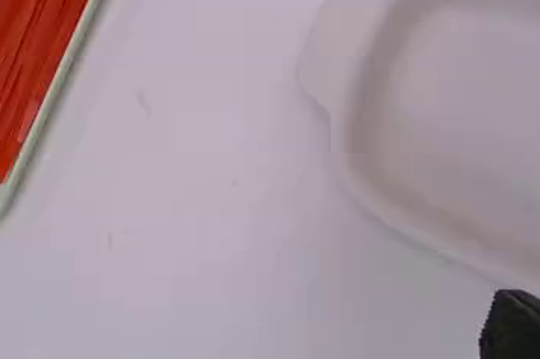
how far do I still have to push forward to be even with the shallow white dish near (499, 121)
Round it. 20 centimetres.
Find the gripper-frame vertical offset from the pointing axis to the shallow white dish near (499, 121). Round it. Down by 6 centimetres.
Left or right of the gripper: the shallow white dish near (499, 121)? Right.
